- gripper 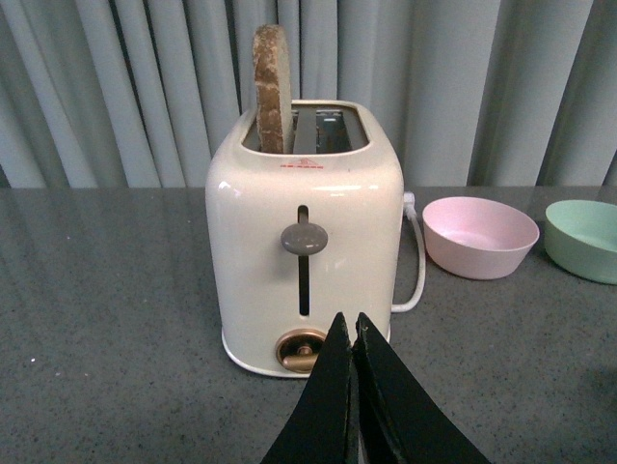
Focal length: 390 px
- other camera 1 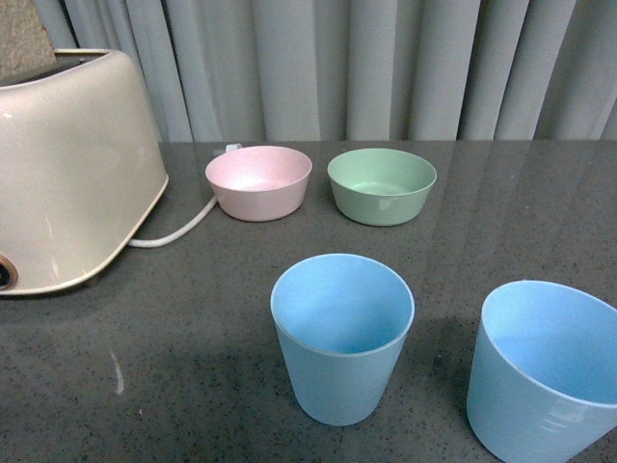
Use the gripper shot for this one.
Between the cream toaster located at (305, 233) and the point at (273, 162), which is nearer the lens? The cream toaster located at (305, 233)
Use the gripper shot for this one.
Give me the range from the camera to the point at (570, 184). About 60.3 cm
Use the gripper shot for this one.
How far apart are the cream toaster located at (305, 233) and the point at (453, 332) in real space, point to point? About 20.3 cm
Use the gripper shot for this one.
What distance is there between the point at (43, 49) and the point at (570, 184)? About 78.3 cm
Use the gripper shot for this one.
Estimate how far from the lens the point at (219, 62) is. About 49.3 cm
